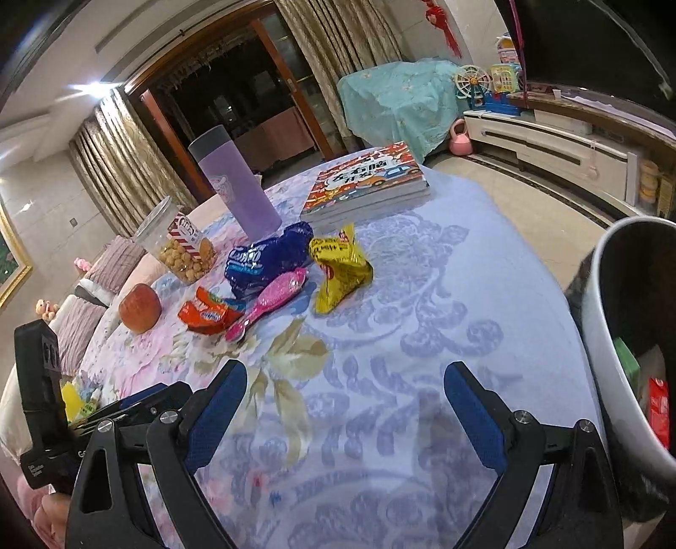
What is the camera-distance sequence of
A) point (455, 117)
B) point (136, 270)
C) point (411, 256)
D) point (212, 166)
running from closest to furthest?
point (411, 256)
point (212, 166)
point (455, 117)
point (136, 270)

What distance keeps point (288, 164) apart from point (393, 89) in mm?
2279

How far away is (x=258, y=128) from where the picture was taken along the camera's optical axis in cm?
296.6

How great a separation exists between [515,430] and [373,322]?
12.8 cm

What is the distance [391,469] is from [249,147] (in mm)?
3928

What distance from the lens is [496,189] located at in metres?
1.111

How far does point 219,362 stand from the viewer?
0.727ft

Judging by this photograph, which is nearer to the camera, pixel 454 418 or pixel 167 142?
pixel 454 418

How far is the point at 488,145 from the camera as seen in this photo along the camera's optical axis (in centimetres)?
129.6

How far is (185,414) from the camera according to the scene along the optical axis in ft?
0.226

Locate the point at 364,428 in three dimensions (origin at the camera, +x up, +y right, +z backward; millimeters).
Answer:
(-78, 12, -131)

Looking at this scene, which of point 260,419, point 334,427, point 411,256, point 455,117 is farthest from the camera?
point 455,117

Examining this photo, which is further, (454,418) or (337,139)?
(337,139)

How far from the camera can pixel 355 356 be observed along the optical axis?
0.168 meters

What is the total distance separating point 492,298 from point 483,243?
63 mm

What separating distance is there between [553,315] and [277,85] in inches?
147.85

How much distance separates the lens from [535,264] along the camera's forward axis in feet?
0.491

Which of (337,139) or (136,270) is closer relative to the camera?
(136,270)

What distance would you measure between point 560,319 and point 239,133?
3.874 m

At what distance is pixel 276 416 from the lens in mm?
158

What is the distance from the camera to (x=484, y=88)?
109.0 centimetres

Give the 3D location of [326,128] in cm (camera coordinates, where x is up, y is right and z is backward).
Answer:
(166.7, -17.6, -230.3)

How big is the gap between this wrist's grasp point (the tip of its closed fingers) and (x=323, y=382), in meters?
0.045

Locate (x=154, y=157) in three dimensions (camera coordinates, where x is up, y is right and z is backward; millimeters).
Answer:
(1327, -1887, -1830)

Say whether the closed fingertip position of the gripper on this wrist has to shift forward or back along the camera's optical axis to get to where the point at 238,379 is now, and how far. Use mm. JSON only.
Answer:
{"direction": "back", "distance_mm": 22}

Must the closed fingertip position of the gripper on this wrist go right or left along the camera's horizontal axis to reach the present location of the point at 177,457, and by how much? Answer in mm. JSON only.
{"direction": "left", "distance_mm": 47}

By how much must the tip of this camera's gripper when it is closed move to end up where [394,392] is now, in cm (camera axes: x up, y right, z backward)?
(-2.2, 2.8, -0.9)
